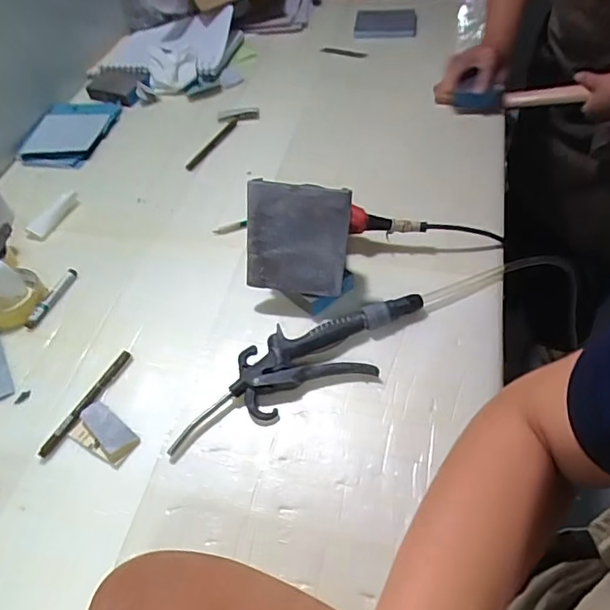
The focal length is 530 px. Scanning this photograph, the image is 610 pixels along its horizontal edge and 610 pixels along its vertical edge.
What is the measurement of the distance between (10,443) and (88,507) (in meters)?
0.123

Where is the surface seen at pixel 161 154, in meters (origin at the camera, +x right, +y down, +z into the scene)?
(-0.226, -0.237, 0.839)

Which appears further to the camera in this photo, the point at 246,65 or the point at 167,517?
the point at 246,65

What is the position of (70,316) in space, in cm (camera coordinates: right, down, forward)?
(-29.2, 1.5, 66.1)

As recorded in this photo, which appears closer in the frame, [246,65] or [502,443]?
[502,443]

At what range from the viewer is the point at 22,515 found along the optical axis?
510mm

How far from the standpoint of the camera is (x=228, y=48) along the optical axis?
1.126 meters

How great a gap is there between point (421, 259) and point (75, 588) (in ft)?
1.662

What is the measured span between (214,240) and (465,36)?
0.581 metres

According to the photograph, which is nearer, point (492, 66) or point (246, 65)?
point (492, 66)

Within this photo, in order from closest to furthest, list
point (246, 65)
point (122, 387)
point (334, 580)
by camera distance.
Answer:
1. point (334, 580)
2. point (122, 387)
3. point (246, 65)

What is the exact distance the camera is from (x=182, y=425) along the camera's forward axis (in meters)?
0.563

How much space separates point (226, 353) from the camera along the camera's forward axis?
615 mm

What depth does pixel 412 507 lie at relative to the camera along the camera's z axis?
485 mm

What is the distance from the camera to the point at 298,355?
581mm

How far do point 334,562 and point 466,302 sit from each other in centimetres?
31.8

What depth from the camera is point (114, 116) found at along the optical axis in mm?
944

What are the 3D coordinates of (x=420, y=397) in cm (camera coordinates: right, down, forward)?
(12.0, 9.6, 55.1)

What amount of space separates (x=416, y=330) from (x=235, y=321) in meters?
0.215

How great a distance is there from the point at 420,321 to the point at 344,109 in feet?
1.613

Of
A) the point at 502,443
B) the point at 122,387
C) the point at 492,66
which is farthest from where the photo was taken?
the point at 492,66

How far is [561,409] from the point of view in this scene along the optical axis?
294 mm

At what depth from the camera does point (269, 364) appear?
57.0 cm
